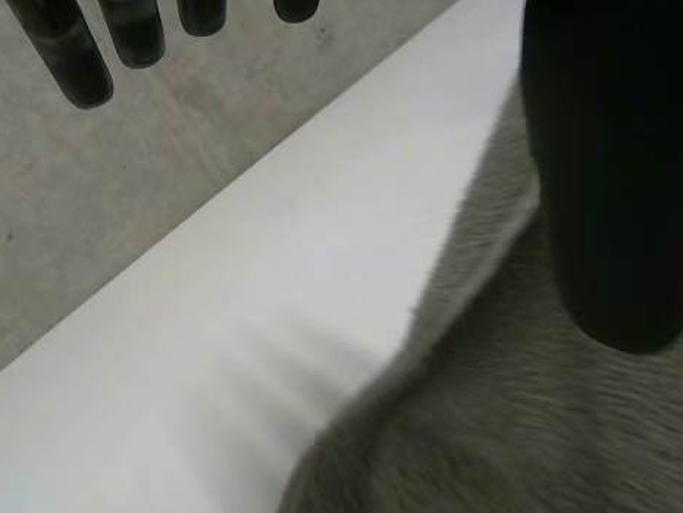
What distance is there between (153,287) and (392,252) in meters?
0.265

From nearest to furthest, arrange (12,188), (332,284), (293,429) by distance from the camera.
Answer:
(293,429)
(332,284)
(12,188)

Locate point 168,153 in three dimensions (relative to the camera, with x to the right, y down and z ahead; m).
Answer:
(-0.191, -0.114, 0.624)

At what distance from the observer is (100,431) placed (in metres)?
0.400

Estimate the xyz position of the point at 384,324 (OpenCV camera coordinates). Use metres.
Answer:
(0.024, 0.039, 0.341)

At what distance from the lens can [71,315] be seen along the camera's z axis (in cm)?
59.4

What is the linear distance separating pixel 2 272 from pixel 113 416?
25.1cm

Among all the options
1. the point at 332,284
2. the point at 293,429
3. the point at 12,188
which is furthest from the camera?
the point at 12,188

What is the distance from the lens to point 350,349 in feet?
1.111

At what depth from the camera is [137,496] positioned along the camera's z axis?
1.085 ft

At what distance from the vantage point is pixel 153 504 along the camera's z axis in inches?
12.59

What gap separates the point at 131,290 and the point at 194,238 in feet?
0.266

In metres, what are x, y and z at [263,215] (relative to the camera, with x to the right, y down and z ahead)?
(-0.075, -0.040, 0.548)

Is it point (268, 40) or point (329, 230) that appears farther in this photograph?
point (268, 40)

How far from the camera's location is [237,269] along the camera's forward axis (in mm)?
488

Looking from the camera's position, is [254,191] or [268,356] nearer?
[268,356]

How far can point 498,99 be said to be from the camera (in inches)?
19.24

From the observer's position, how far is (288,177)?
1.945 ft

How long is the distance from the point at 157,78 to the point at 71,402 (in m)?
0.340

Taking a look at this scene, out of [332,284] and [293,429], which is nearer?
[293,429]

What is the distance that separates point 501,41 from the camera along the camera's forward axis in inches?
23.22

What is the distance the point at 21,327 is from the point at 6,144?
185 mm

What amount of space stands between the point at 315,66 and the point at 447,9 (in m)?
0.227
